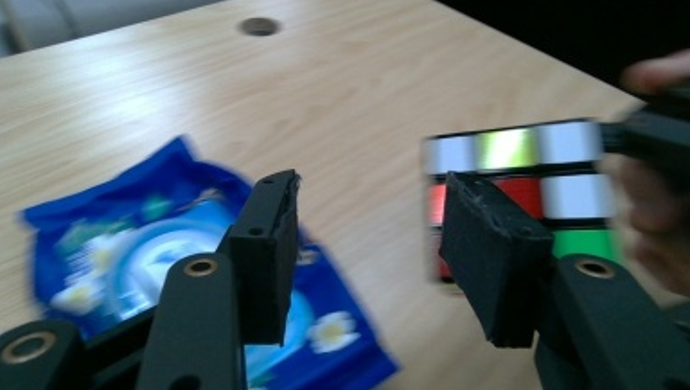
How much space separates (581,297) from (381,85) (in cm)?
36.4

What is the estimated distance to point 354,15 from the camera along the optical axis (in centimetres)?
50.5

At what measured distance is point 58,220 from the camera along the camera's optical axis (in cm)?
22.7

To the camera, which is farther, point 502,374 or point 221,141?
point 221,141

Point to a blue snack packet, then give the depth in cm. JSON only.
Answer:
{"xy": [130, 254], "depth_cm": 20.3}

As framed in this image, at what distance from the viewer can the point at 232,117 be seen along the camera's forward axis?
1.145ft

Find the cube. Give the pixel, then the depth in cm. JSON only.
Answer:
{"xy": [525, 173], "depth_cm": 16.0}

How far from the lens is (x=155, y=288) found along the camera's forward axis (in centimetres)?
19.1

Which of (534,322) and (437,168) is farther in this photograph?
(437,168)

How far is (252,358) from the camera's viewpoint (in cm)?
19.3

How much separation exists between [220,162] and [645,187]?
27.0cm

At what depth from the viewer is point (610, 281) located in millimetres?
67

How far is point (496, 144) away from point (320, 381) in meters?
0.129

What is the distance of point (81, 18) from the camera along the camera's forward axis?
1.367 meters

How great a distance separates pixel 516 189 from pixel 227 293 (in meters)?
0.131

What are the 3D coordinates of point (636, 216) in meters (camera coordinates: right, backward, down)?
(0.133, -0.181, 0.010)

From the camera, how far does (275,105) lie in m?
0.366

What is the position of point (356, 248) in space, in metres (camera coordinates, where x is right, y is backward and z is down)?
(0.008, -0.269, 0.037)
